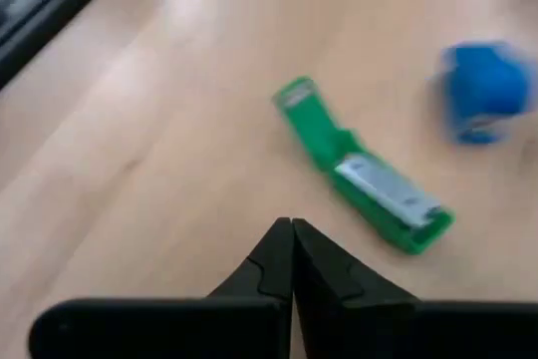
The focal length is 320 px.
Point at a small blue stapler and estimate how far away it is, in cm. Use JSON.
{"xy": [489, 88], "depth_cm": 11.0}
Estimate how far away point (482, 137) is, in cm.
11.9
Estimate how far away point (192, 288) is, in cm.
10.8
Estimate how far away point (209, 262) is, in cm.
11.2
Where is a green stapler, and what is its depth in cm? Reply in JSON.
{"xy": [365, 170], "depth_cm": 11.3}
